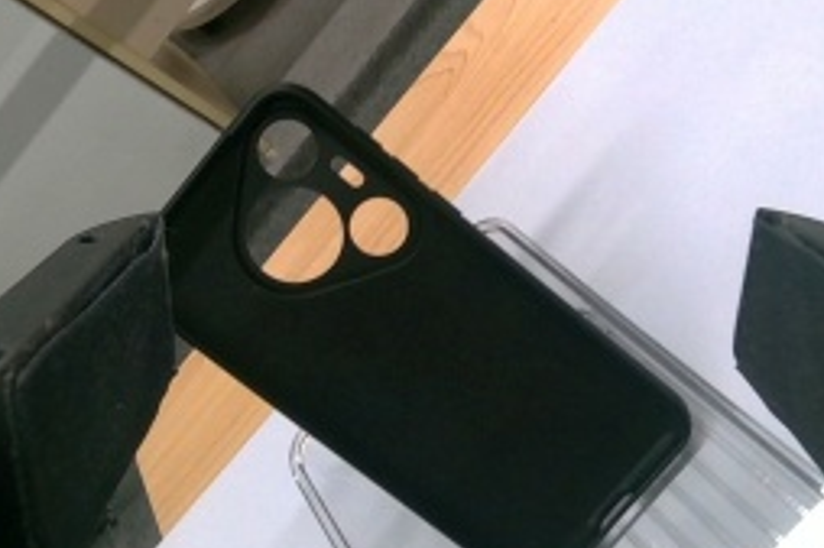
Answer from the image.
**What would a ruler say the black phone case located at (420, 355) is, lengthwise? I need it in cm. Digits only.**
16.8

